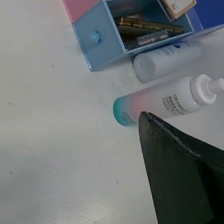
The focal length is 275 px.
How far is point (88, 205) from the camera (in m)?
0.338
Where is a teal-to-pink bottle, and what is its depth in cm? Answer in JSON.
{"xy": [168, 102], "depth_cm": 31.6}
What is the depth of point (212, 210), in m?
0.071
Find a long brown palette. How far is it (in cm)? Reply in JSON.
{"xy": [150, 27], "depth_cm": 38.6}
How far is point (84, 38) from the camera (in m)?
0.388
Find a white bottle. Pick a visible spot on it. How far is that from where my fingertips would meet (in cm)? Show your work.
Where the fingertips would meet: at (63, 116), depth ~ 14.9 cm
White bottle: at (165, 60), depth ~ 42.3 cm
Forward = object depth - fingertip depth = 42.3 - 14.9 = 27.4 cm
Right of the fingertips ~ 14.7 cm
Down from the fingertips ~ -5.6 cm
Distance = sqrt(forward**2 + right**2 + down**2) = sqrt(27.4**2 + 14.7**2 + (-5.6)**2) = 31.6 cm
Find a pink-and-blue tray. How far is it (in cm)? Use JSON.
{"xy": [210, 6], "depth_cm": 55.5}
